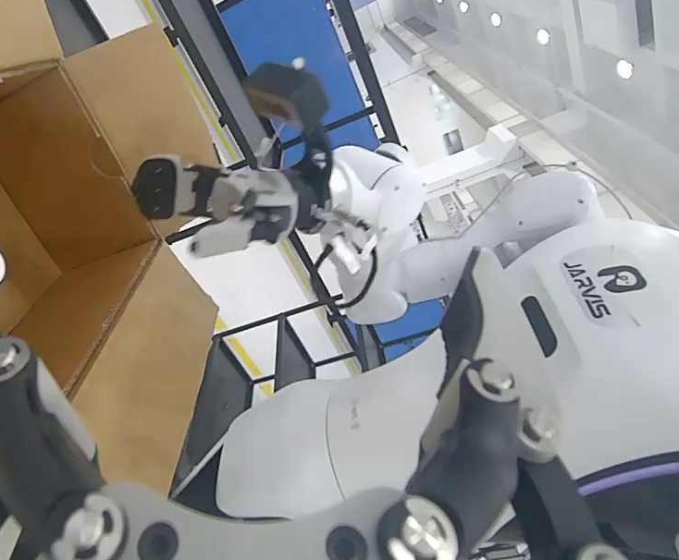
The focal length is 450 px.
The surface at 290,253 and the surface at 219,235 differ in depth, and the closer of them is the surface at 219,235.
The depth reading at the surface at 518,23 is 227.8 inches.
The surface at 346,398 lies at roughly 22.9 inches from the camera.
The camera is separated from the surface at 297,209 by 15.0 inches.
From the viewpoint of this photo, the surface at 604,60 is 202.2 inches away.
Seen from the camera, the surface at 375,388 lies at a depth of 22.4 inches.
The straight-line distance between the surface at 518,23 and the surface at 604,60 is 49.0 inches.
